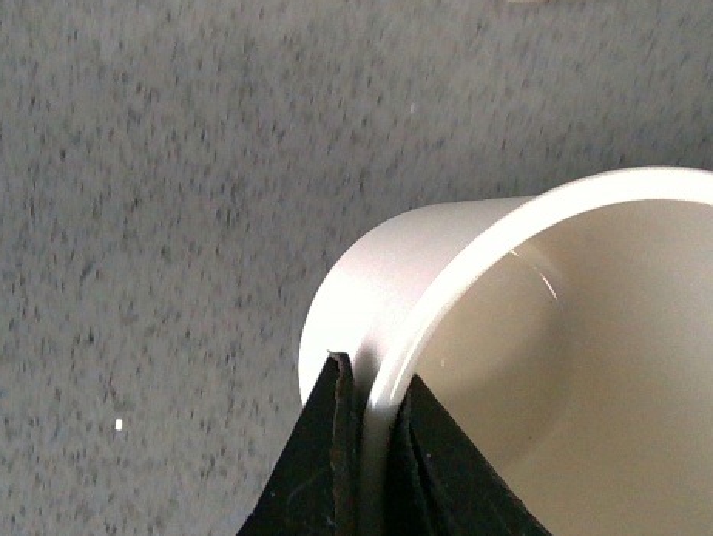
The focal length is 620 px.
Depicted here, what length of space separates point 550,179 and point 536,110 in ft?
0.09

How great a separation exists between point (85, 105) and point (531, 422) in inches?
7.35

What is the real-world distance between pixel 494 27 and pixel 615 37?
0.160 ft

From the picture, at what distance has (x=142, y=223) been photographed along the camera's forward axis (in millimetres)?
219

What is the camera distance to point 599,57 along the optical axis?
0.809 feet

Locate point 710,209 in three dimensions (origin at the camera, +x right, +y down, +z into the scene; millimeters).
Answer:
(48, -8, 88)

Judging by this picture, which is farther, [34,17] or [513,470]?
[34,17]

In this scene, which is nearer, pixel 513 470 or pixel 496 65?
pixel 513 470

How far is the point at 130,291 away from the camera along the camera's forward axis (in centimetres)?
21.6

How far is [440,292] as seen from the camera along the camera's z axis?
0.265ft

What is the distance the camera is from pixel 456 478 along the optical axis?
0.07m

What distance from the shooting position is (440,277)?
0.266ft

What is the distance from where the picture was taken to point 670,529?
0.440ft

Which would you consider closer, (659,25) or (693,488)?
(693,488)

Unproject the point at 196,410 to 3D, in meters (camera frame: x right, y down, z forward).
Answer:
(-0.057, 0.050, 0.217)

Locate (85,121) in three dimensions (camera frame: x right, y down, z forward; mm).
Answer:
(-100, -54, 219)

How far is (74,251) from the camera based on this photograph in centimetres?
21.5

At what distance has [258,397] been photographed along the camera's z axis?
8.65 inches

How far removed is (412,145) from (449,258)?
15.7cm

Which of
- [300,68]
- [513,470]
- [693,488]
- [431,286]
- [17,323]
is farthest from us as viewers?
[300,68]

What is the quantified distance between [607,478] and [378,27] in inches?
6.80

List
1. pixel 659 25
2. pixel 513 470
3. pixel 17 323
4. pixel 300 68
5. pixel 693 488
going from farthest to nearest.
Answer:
1. pixel 659 25
2. pixel 300 68
3. pixel 17 323
4. pixel 513 470
5. pixel 693 488

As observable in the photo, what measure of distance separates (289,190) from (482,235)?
153mm
